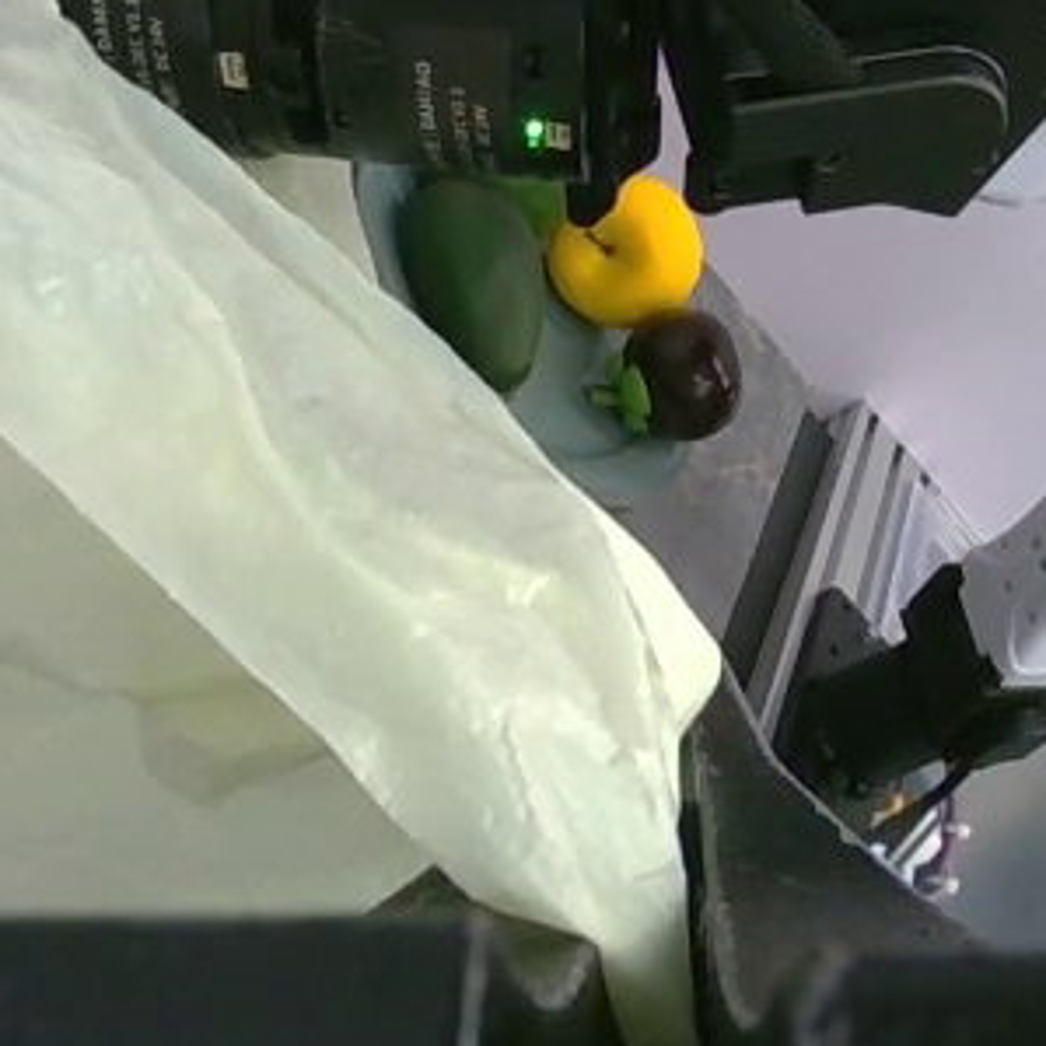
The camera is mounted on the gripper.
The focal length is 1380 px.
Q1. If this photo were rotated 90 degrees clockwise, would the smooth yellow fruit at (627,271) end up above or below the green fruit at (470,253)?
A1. Below.

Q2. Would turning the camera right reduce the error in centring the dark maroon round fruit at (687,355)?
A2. Yes.

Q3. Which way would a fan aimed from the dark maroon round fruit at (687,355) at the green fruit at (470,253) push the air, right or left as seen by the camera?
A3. Left.

